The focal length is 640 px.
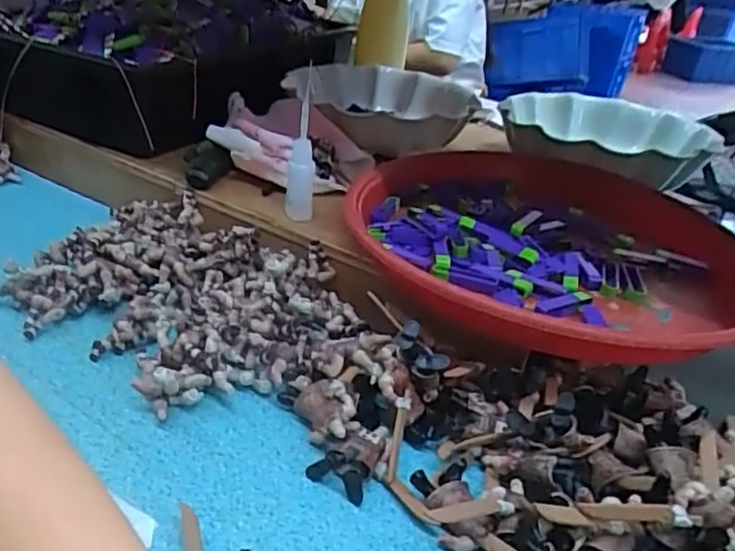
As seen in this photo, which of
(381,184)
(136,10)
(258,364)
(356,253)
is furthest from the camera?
(136,10)

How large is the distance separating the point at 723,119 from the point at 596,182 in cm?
35.1

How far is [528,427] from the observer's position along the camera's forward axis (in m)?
0.39

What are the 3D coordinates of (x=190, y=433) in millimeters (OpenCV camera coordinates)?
(-116, 103, 404)

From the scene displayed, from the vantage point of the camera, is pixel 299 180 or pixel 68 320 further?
pixel 299 180

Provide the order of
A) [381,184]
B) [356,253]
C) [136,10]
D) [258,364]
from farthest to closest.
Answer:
[136,10]
[381,184]
[356,253]
[258,364]

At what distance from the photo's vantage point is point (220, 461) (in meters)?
0.39

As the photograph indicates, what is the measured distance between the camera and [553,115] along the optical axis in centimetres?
86.2

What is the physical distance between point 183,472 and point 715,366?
71.8cm

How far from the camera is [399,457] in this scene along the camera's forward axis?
0.40 metres

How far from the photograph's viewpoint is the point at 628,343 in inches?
15.35

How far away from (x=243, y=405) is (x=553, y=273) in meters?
0.25

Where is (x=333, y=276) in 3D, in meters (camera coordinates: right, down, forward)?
(-0.030, 0.001, 0.527)

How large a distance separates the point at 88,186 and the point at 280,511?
484 millimetres

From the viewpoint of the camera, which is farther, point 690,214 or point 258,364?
point 690,214

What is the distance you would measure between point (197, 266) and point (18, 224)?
0.23 meters

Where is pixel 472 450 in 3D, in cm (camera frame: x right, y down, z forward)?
(6.6, 11.2, 41.2)

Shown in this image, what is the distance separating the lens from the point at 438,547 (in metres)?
0.35

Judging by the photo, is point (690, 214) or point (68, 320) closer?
point (68, 320)

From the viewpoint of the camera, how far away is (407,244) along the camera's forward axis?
0.52m

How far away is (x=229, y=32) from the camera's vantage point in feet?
2.39

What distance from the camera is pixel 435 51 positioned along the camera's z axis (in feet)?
5.25

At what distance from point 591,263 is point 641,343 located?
146 mm
